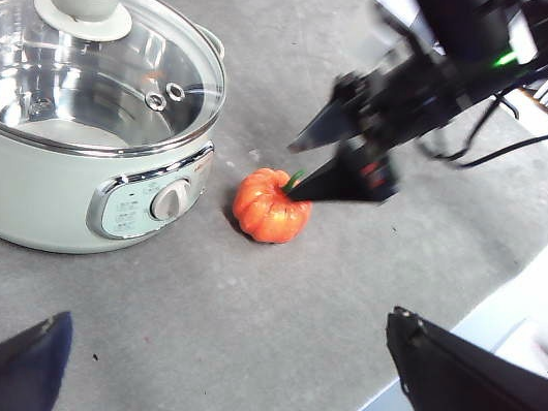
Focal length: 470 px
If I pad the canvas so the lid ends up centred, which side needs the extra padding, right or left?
Left

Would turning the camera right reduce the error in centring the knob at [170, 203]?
No

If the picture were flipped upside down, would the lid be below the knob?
Yes

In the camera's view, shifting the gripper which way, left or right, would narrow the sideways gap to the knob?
Left

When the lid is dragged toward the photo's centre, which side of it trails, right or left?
Left

